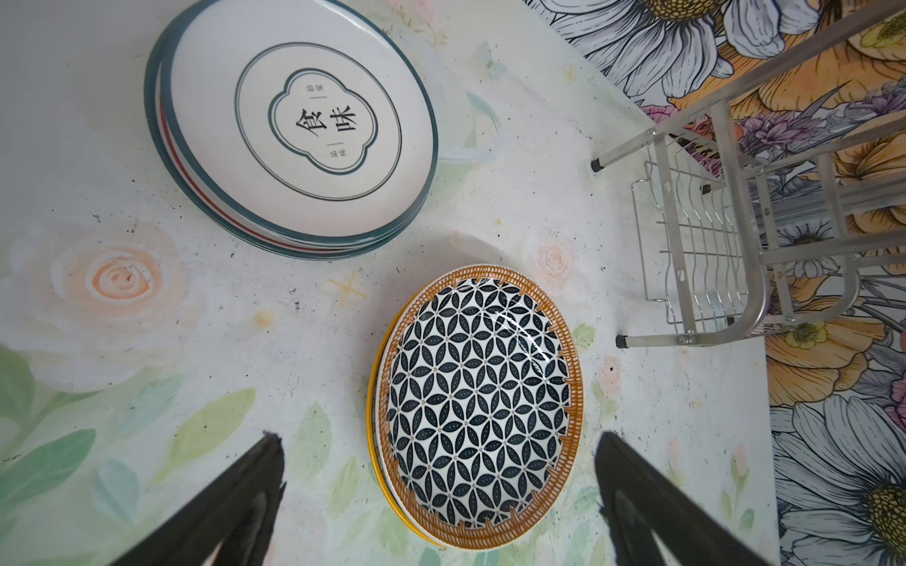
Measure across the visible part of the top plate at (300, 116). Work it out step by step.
Actual size ≈ 17.8 cm
Edges: (168, 121), (434, 121)
Apparent size = 434 - 168 = 266 px
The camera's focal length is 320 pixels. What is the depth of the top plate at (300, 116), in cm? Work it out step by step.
Depth = focal length * actual size / apparent size = 320 * 17.8 / 266 = 21.4 cm
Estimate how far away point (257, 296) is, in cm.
23.2
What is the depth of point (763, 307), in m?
0.29
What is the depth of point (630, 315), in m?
0.43
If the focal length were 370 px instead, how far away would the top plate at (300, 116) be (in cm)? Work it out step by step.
Depth = focal length * actual size / apparent size = 370 * 17.8 / 266 = 24.8 cm
